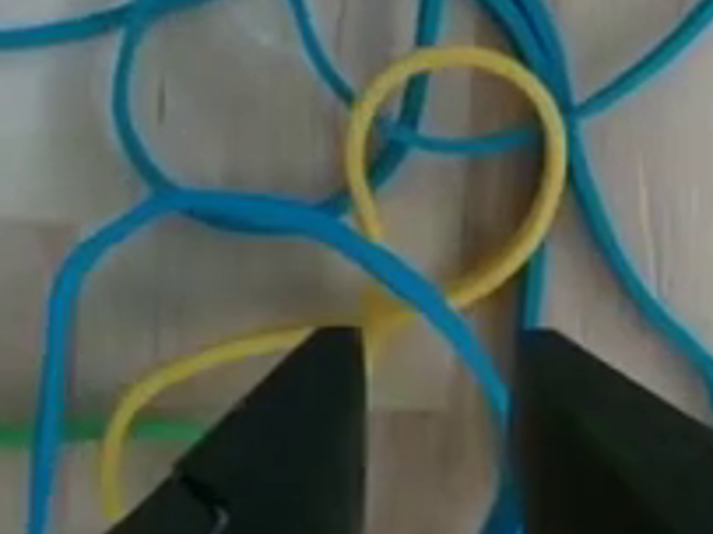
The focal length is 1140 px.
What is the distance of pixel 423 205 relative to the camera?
0.435 feet

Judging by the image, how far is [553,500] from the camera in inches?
3.70

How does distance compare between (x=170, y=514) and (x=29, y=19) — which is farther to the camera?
(x=29, y=19)

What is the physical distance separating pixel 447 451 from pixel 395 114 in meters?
0.040

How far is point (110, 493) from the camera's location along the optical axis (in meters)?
0.130

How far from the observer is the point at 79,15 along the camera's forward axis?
0.410ft

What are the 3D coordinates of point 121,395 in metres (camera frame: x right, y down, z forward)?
(-0.027, 0.014, 0.130)

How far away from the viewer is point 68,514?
131mm

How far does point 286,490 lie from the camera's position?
72 millimetres

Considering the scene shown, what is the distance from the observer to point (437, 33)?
0.423ft

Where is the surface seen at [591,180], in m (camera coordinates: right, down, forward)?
(0.027, -0.010, 0.134)

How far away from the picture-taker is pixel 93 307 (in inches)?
5.07

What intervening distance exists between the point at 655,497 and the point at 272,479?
0.081ft

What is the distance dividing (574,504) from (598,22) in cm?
6.5

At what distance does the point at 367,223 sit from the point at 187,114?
2.3 centimetres

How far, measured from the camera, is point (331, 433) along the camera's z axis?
81 millimetres

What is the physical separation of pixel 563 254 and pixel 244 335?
0.039m

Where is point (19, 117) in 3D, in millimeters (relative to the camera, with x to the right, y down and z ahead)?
(-37, -17, 125)
